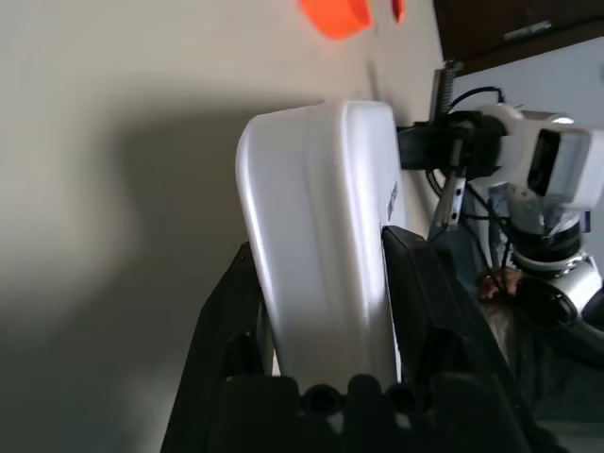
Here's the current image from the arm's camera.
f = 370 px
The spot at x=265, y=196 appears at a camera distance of 9.2 cm.
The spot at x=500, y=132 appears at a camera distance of 28.4 cm.
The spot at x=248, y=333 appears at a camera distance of 8.1 cm.
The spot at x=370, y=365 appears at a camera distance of 9.2 cm.
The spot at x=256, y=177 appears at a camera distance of 9.1 cm.
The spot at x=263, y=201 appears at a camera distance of 9.2 cm.
